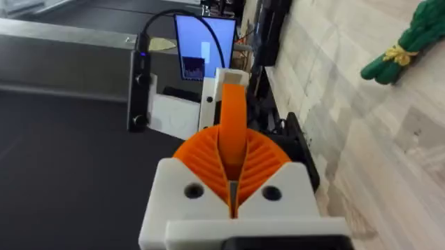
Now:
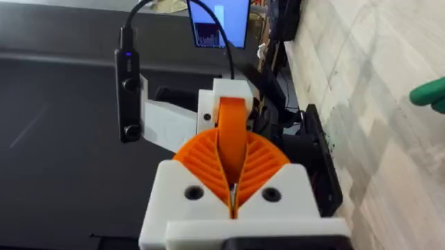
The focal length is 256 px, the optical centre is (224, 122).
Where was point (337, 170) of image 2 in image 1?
[314, 159]
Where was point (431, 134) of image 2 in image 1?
[379, 104]
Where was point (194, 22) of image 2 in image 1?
[182, 56]
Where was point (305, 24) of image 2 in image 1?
[284, 50]
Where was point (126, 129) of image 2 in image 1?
[134, 119]
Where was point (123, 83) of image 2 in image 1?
[136, 78]
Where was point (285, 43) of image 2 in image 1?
[267, 68]
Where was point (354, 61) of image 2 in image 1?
[324, 69]
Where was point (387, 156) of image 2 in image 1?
[352, 132]
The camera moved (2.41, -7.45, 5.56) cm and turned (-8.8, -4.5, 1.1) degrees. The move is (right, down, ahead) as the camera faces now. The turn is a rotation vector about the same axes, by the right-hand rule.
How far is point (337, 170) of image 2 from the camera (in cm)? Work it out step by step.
Same point in image 1: (314, 159)
Lens distortion: small
Corrected for the turn = (314, 159) rotated by (8.8, 4.5, -1.1) degrees = (337, 118)
Disparity in y = 118 − 170 = -52 px
Pixels from centre = 118 − 122 = -4 px
Depth = (focal length × move down − pixels from centre × move ahead) ÷ disparity = (256 × (-7.45) − (-4) × 5.56) ÷ (-52) = (-1907.2 − (-22.24)) ÷ (-52) = -1884.96 ÷ (-52) = 36.2 cm
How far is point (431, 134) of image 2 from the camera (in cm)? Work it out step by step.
Same point in image 1: (379, 104)
Lens distortion: small
Corrected for the turn = (379, 104) rotated by (8.8, 4.5, -1.1) degrees = (411, 58)
Disparity in y = 58 − 134 = -76 px
Pixels from centre = 58 − 122 = -64 px
Depth = (focal length × move down − pixels from centre × move ahead) ÷ disparity = (256 × (-7.45) − (-64) × 5.56) ÷ (-76) = (-1907.2 − (-355.84)) ÷ (-76) = -1551.36 ÷ (-76) = 20.4 cm
